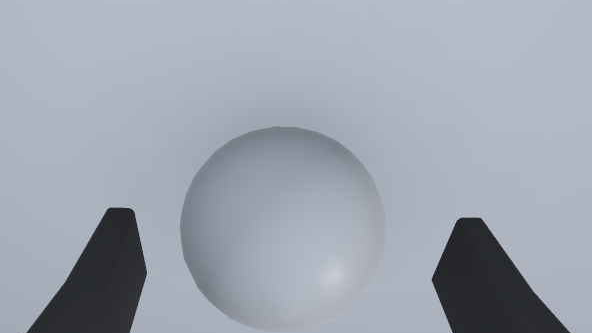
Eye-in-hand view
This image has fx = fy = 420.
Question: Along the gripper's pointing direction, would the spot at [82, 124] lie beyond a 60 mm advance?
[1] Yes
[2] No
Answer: [2] No

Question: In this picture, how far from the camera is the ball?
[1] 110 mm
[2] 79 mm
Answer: [2] 79 mm

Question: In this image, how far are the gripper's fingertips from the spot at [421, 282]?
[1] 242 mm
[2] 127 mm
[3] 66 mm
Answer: [3] 66 mm

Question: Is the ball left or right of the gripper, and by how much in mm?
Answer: 4 mm left.

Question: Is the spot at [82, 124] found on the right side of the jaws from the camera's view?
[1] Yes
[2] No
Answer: [2] No

